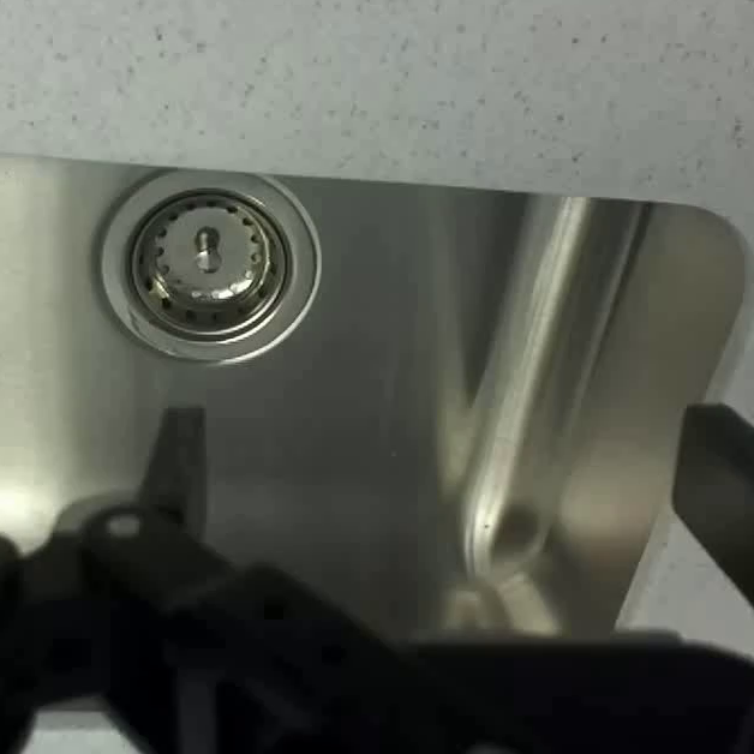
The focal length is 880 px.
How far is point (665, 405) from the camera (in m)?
0.382
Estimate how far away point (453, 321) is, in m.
0.492
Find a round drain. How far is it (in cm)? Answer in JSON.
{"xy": [208, 263], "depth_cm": 48.6}
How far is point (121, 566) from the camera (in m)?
0.108
